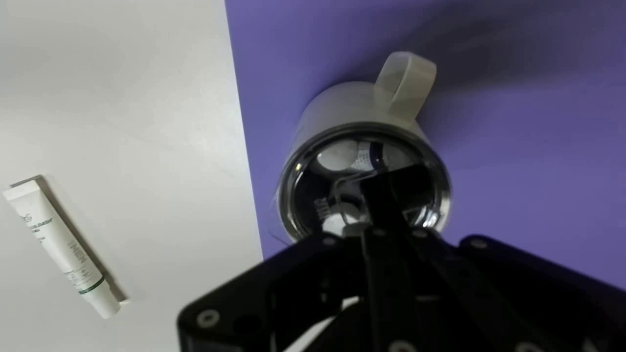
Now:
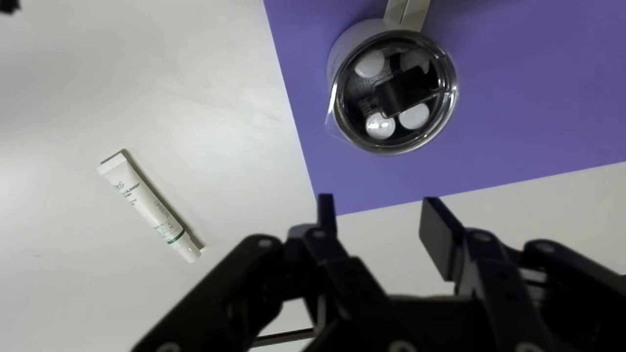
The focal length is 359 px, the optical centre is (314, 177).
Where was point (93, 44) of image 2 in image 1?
[12, 48]
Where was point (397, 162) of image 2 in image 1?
hidden
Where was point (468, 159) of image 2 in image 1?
hidden
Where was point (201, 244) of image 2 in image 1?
[123, 296]
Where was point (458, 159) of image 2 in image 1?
hidden
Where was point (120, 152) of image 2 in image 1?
[34, 179]
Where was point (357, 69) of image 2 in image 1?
[320, 157]
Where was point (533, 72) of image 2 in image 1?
[543, 175]
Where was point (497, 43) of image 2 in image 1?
[507, 135]
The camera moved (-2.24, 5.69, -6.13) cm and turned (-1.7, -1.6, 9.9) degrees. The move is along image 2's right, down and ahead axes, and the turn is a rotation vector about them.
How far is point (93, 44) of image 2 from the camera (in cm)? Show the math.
Match in image 1: (12, 48)
Lens distortion: small
With the camera's turn undone = (12, 48) rotated by (1.7, 1.6, -9.9) degrees = (8, 92)
Shift in x = 8 - 93 = -85 px
Pixels from centre = 8 - 314 = -306 px
Depth = (focal length * move right - pixels from centre * move ahead) / shift = (359 * (-2.24) - (-306) * (-6.13)) / (-85) = (-804.16 - 1875.78) / (-85) = -2679.94 / (-85) = 31.5 cm
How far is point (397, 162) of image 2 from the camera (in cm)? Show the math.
Match in image 1: hidden, so can't triangulate
Estimated depth: about 37.3 cm
